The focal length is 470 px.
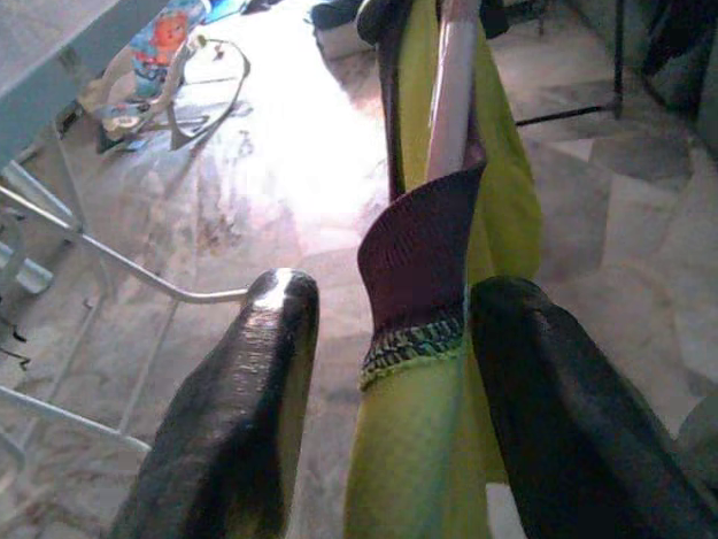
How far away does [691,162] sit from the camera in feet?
3.838

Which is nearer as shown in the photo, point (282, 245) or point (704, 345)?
point (704, 345)

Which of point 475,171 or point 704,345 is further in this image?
point 704,345

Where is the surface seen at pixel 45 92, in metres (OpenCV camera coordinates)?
(-0.322, -0.182, 0.472)

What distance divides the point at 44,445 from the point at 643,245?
1.412 metres

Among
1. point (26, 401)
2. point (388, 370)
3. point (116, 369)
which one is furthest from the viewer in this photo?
point (116, 369)

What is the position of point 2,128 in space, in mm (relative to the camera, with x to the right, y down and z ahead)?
(-327, -130, 424)

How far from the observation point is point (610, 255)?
1.044 meters

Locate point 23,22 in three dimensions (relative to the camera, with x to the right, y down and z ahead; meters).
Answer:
(-0.466, -0.343, 0.641)

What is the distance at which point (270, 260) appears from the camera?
49.02 inches

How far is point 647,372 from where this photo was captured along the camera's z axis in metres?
0.869

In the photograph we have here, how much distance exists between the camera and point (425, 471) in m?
0.068

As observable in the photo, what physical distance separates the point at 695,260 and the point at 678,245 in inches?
1.92

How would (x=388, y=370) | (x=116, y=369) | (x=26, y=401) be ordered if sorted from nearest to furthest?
(x=388, y=370) → (x=26, y=401) → (x=116, y=369)

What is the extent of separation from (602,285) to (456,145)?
104.2cm

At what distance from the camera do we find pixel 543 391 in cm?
6.6

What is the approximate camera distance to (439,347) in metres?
0.073

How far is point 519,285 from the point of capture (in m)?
0.085

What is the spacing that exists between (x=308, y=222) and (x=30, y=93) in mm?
883

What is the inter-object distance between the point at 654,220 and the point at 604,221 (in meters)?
0.106

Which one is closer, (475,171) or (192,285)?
(475,171)

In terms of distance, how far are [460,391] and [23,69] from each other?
22.66 inches

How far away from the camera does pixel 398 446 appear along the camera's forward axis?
0.228ft
